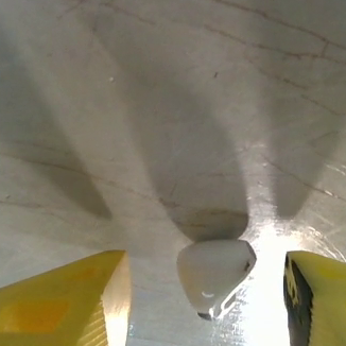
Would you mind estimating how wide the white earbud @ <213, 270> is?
Approx. 1.7 centimetres
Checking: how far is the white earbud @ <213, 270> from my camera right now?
Approx. 8.7 centimetres
